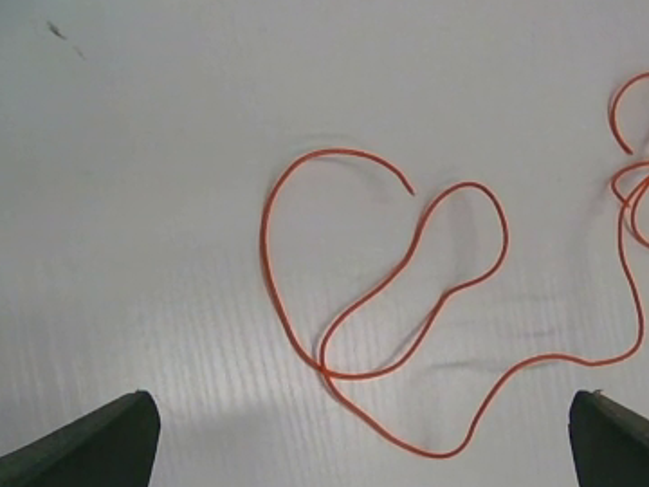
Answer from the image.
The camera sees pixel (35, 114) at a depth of 256 mm.
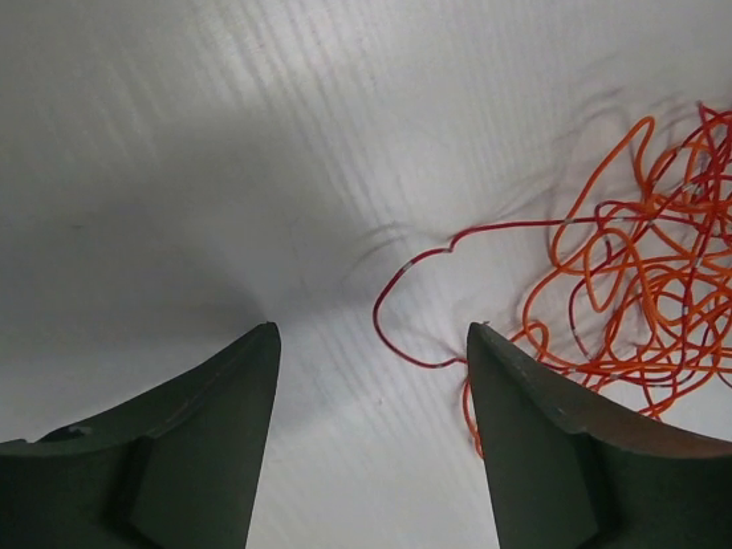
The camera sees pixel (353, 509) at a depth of 199 mm.
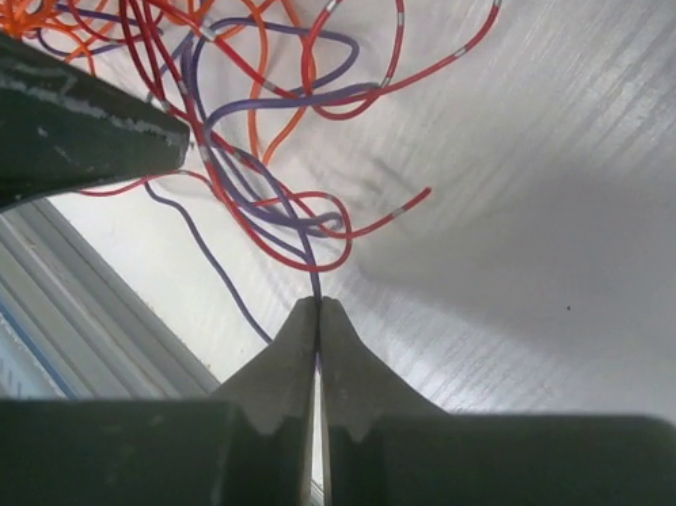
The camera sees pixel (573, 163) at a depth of 128 mm.
